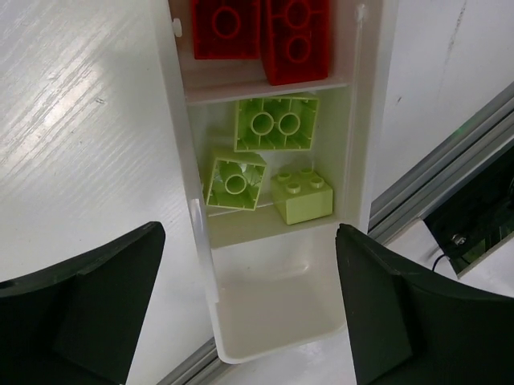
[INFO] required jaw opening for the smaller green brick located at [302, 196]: 3.8 cm.
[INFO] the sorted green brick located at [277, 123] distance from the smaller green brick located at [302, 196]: 4.7 cm.
